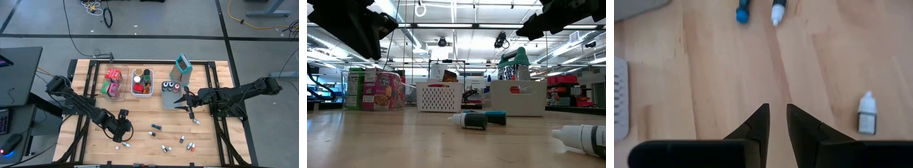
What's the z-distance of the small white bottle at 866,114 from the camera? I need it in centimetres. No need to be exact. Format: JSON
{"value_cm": 17}

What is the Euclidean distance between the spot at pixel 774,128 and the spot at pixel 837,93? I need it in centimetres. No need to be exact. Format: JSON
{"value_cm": 9}

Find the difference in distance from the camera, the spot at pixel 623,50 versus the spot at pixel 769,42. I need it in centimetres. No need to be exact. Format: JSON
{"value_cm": 4}

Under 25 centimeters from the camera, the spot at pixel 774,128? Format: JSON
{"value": true}

